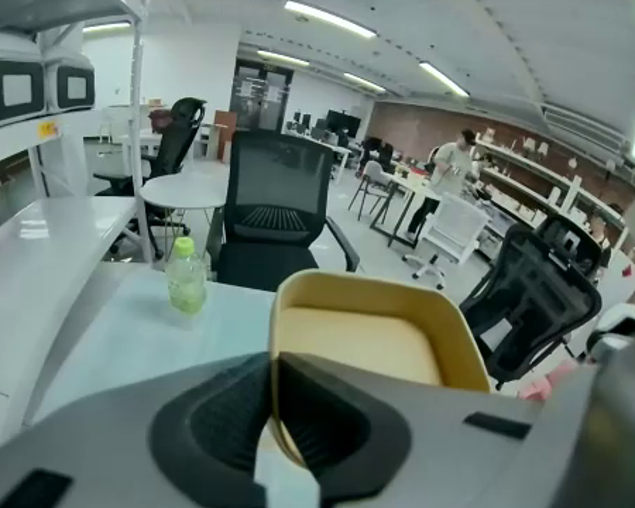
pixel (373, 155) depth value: 5444 mm
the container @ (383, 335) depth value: 169 mm
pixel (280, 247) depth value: 1083 mm
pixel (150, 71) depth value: 2290 mm
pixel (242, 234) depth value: 978 mm
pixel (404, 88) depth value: 4871 mm
